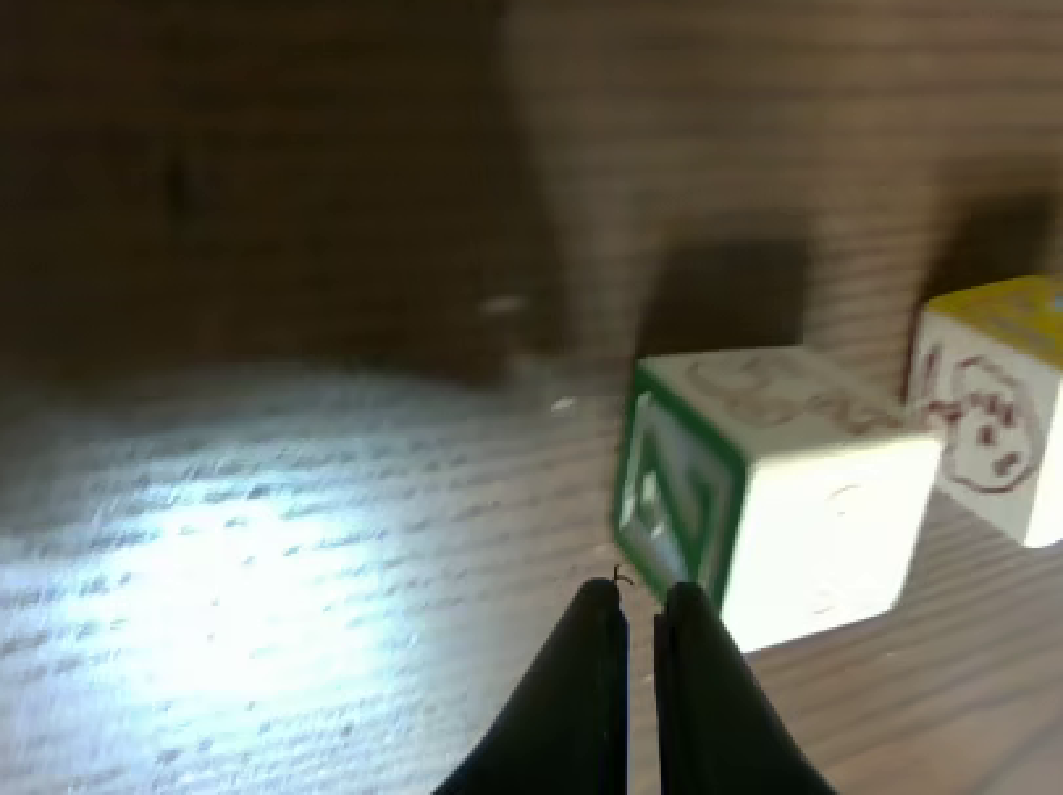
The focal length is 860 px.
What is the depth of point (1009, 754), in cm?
22.1
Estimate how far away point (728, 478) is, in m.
0.099
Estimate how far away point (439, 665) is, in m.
0.123
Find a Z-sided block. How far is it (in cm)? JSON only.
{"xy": [778, 465], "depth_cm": 9.7}
